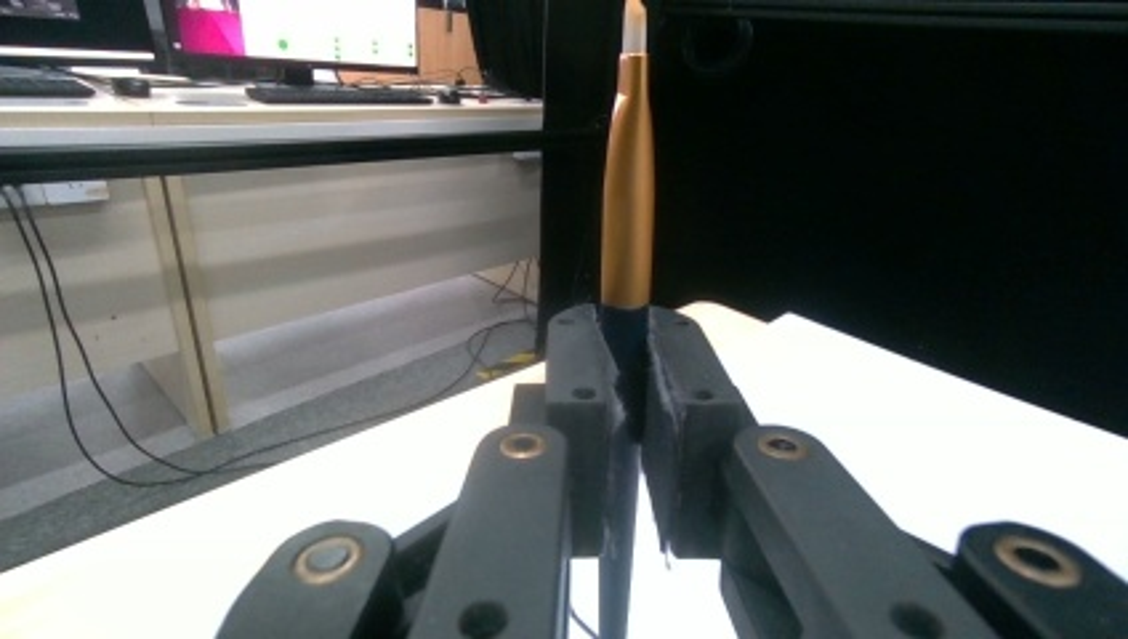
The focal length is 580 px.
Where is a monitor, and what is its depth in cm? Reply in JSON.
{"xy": [283, 35], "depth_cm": 146.0}
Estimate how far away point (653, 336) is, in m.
0.10
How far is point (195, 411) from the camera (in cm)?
135.9
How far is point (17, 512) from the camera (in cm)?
114.3
